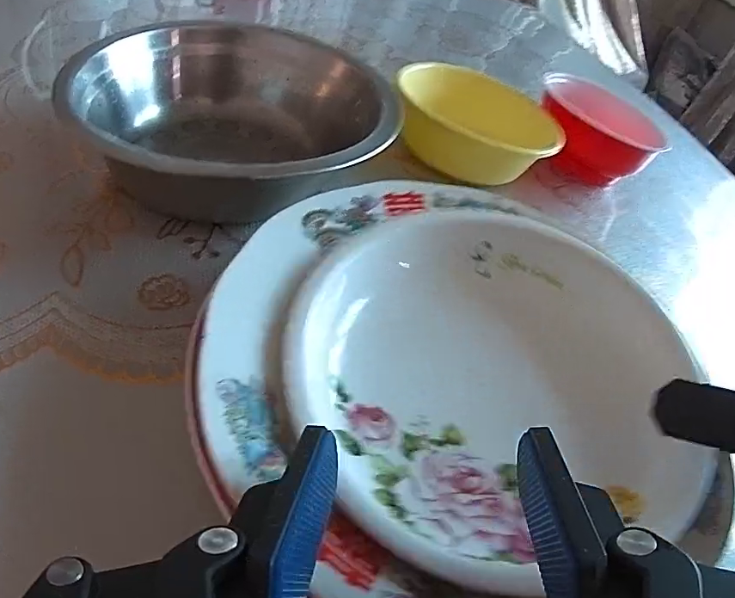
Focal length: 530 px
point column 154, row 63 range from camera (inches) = 10.2
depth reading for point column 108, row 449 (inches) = 6.2
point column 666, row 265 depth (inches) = 13.2
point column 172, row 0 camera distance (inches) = 17.5
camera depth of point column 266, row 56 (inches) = 11.4
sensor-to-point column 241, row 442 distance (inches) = 5.2
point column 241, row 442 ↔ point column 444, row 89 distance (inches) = 12.1
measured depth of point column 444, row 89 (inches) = 14.1
